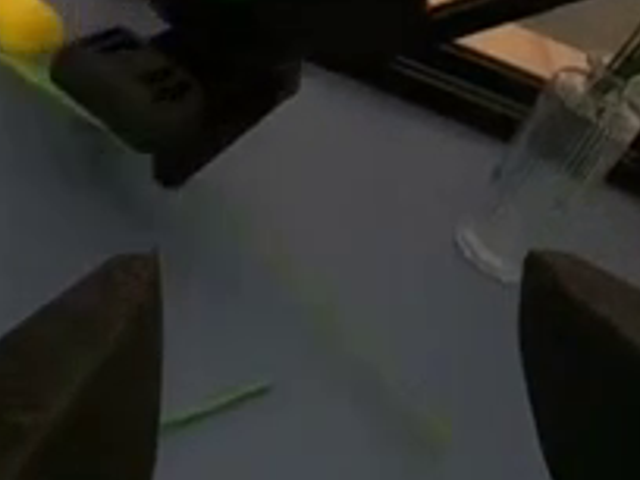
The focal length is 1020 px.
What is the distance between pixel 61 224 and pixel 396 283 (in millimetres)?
176

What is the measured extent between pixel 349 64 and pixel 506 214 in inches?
6.56

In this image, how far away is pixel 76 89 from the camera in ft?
1.264

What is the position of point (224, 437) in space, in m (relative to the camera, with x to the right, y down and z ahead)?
(-0.040, 0.080, 0.425)

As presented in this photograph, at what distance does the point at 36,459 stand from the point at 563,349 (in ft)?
0.173

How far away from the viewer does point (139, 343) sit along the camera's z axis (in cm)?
9.0

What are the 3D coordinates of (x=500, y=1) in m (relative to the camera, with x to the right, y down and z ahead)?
(0.113, -0.151, 0.637)

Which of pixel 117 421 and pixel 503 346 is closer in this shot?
pixel 117 421

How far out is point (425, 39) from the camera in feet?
2.181

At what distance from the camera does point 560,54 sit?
2.652 feet

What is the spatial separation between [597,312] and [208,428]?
13.73 inches

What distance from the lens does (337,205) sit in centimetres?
56.7

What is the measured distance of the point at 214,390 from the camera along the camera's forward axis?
440mm

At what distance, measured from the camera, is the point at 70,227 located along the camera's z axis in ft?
1.556

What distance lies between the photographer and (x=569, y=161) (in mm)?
538

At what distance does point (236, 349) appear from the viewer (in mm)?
462

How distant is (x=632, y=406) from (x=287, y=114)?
1.767ft

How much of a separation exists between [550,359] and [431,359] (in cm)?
41.2

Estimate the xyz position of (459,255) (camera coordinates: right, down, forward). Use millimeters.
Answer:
(77, 8, 578)
